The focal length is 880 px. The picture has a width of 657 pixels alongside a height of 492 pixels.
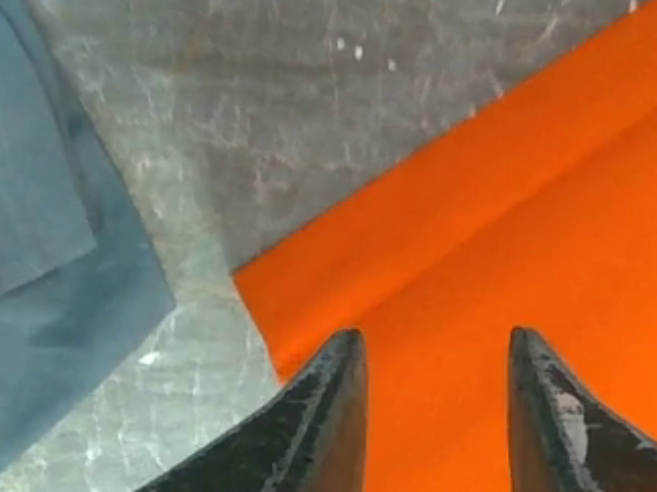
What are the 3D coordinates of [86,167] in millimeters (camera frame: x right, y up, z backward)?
(-72, 24, -278)

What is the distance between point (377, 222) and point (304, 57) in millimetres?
61

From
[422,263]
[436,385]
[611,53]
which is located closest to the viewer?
[436,385]

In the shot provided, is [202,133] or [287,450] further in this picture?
[202,133]

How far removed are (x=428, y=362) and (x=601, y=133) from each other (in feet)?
0.34

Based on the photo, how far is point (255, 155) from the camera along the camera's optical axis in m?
0.30

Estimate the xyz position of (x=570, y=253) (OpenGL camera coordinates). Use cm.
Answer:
(7.2, -0.2, -25.5)

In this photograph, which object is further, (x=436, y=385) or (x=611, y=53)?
(x=611, y=53)

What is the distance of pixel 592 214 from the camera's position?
0.26m

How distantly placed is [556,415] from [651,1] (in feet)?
0.90

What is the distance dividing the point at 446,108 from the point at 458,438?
0.457 feet

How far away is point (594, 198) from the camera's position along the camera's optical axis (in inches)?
10.53

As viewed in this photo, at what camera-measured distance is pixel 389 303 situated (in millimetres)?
273

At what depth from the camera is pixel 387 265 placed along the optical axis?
0.29 meters

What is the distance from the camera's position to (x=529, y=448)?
106 millimetres

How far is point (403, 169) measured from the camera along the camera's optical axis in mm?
323

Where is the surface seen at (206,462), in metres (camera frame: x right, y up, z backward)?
(-0.012, -0.023, -0.094)

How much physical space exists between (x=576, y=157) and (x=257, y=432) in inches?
8.29

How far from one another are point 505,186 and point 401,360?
0.07 m

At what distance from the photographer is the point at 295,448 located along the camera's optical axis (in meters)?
0.10

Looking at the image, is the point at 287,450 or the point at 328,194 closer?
the point at 287,450

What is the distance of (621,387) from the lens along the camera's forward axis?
21.6 centimetres

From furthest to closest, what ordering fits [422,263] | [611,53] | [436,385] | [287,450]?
1. [611,53]
2. [422,263]
3. [436,385]
4. [287,450]
